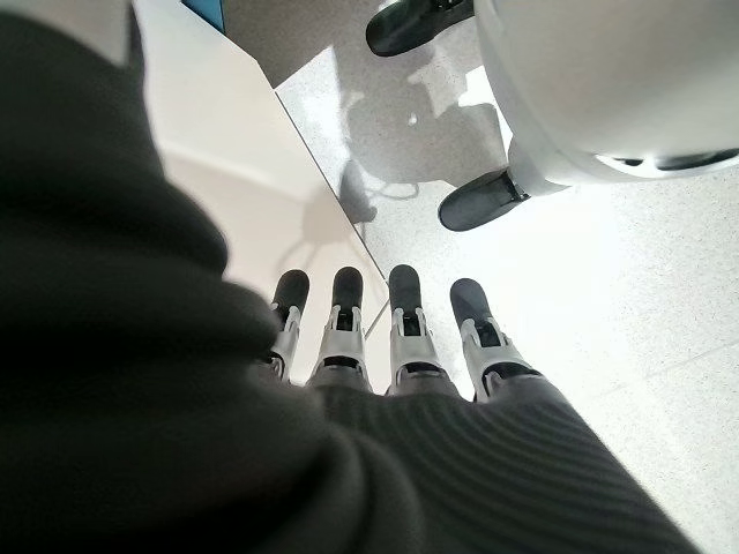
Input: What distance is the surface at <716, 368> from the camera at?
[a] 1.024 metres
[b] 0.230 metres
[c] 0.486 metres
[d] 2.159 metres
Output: [c] 0.486 metres
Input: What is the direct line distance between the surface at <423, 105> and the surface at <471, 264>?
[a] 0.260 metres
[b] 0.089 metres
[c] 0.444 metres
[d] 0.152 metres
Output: [a] 0.260 metres
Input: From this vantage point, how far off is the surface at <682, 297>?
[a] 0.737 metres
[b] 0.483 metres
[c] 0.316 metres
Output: [b] 0.483 metres
